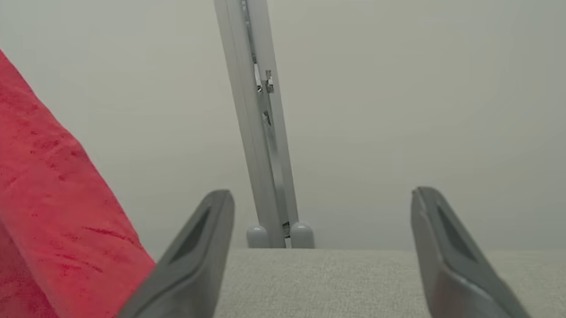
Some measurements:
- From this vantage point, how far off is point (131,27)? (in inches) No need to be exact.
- ~26 in.
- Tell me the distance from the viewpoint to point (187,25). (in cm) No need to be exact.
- ~64 cm.
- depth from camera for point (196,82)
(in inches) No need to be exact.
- ~26 in.
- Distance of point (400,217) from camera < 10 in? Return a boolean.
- False
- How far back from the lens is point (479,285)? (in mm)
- ~73 mm.
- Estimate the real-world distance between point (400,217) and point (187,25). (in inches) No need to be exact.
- ~17 in.
